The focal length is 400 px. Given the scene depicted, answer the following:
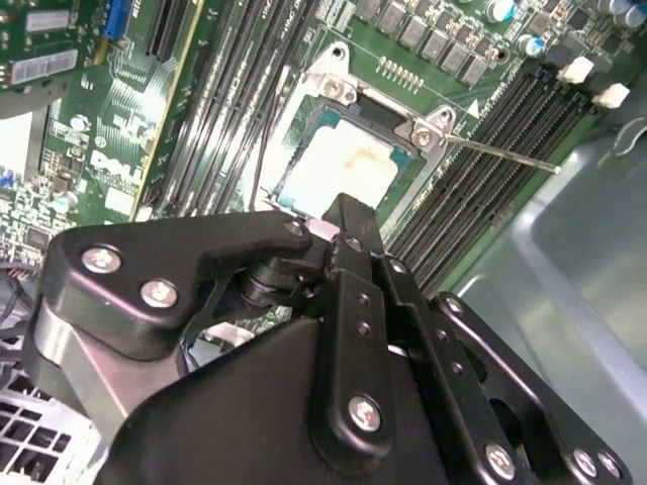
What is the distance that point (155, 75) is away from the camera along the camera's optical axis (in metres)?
0.177

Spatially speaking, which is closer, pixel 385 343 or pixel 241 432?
pixel 241 432

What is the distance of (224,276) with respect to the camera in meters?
0.096

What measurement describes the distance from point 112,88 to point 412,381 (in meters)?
0.179

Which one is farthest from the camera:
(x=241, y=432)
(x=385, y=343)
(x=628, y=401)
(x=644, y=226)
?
(x=644, y=226)

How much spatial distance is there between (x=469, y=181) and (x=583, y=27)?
77mm

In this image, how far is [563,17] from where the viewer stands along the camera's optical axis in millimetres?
163

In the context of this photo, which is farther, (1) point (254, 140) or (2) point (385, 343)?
(1) point (254, 140)

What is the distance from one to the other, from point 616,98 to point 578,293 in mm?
81

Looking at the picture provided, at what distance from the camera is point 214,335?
0.845 feet

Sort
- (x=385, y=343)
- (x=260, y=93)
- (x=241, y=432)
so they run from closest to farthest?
1. (x=241, y=432)
2. (x=385, y=343)
3. (x=260, y=93)

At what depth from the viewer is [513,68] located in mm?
173

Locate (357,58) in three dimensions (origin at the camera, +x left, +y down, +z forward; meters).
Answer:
(-0.015, -0.079, 0.172)

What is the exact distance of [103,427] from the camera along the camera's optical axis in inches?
2.47

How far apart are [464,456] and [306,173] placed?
14.6 centimetres

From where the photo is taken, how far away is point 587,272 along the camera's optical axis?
16.1cm

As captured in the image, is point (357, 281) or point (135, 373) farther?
point (357, 281)

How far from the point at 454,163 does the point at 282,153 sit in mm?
84

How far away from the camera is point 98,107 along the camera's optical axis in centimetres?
18.5

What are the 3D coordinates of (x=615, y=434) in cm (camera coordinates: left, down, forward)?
(-9.3, 6.2, 12.5)

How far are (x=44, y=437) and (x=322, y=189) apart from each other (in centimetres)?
21.9

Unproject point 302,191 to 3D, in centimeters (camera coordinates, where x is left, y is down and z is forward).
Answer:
(0.9, -2.4, 19.7)

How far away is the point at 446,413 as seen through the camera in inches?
2.92
